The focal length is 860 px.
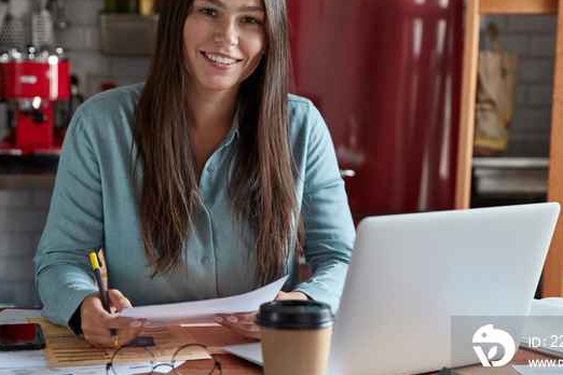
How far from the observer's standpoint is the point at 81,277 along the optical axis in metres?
1.53

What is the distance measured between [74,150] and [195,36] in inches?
12.6

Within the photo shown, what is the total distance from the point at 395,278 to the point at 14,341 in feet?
2.02

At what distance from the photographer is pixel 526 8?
2.57 m

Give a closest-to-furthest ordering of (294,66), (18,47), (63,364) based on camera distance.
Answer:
(63,364), (294,66), (18,47)

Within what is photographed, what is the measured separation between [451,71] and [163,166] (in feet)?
4.99

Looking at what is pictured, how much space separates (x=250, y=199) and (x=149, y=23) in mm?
2047

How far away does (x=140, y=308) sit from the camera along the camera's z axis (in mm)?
1192

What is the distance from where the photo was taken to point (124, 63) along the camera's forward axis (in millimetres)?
3707

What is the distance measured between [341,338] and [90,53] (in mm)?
2800

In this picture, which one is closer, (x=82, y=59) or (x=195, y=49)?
(x=195, y=49)

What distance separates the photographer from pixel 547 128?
3.97 meters

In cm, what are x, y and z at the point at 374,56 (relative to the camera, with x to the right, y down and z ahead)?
(31, -43, 285)

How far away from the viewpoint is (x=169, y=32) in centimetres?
167

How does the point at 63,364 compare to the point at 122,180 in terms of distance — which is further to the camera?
the point at 122,180

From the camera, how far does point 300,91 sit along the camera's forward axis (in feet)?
9.41

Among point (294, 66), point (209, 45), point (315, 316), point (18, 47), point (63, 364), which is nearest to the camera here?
point (315, 316)

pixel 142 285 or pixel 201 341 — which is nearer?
pixel 201 341

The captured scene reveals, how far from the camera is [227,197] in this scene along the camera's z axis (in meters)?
1.71

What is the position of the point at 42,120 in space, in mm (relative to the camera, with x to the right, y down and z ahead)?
(-871, -246, 3150)

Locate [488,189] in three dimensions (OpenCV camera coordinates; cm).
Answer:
(81, 1, 340)

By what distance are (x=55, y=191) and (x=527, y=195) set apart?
7.91ft

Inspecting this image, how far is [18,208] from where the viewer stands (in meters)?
3.73
